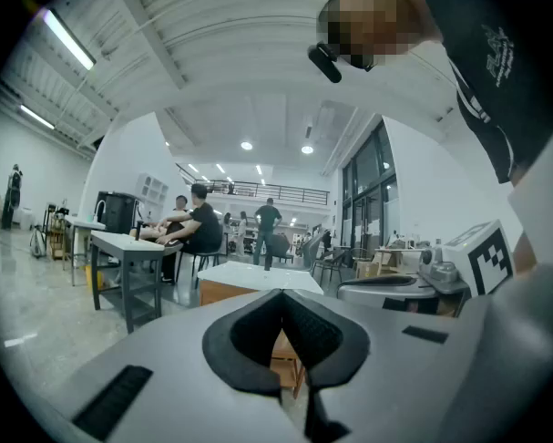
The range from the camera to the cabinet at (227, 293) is 0.60 m.
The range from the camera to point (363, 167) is 4.24 m.
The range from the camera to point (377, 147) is 3.32 m.
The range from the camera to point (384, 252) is 2.03 m.
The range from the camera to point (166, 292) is 1.09 m.
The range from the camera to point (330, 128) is 4.19 m.
